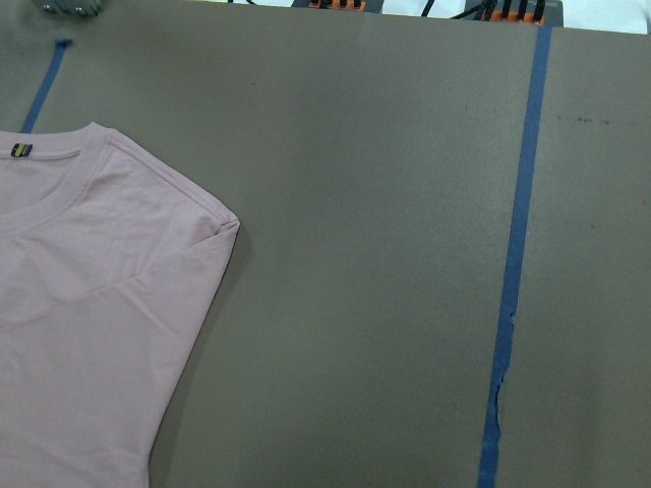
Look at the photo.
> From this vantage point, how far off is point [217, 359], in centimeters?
~31.7 cm
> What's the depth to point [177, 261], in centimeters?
~34.1 cm
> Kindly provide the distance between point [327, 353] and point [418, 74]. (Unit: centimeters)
~22.0 cm
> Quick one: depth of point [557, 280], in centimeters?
~30.2 cm
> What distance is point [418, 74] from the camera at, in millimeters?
~362 mm
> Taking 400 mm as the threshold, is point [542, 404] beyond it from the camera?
Nope
